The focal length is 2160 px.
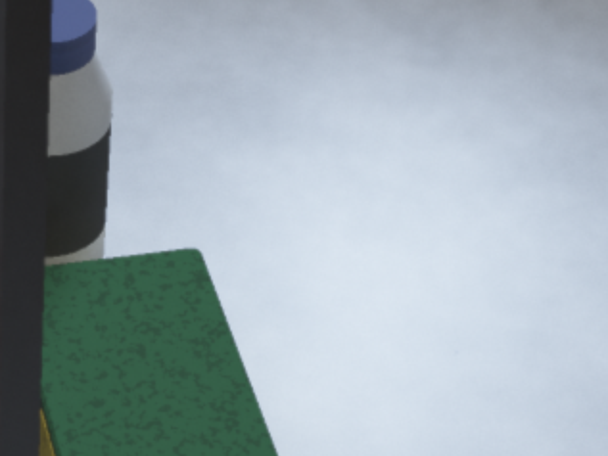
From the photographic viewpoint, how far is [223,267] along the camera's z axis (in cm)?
74.0

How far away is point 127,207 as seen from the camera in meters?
0.758

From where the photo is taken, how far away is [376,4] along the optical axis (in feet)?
2.835

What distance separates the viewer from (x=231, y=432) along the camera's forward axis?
638 mm

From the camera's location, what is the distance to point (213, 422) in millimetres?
640

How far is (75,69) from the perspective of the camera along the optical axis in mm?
673

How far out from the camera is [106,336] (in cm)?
66.2
